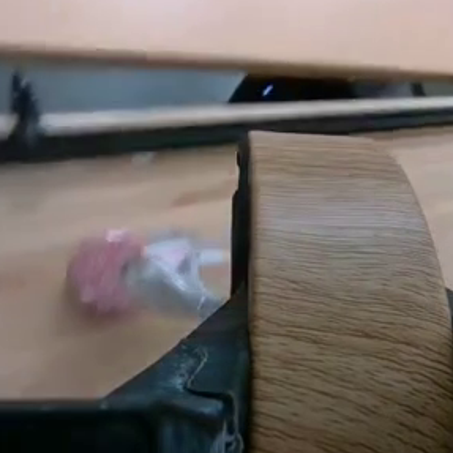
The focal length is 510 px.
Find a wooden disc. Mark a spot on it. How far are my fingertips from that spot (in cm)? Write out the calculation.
Where the fingertips would meet: at (349, 302), depth: about 11.0 cm
Wooden disc: at (355, 428), depth: about 7.8 cm
Ahead = object depth - fingertip depth = 7.8 - 11.0 = -3.2 cm
Right of the fingertips: about -0.2 cm
Down from the fingertips: about 1.4 cm
Total distance = sqrt(ahead^2 + right^2 + down^2) = sqrt((-3.2)^2 + (-0.2)^2 + 1.4^2) = 3.5 cm
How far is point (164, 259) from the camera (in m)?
0.421
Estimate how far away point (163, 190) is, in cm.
44.8
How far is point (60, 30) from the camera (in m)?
0.474
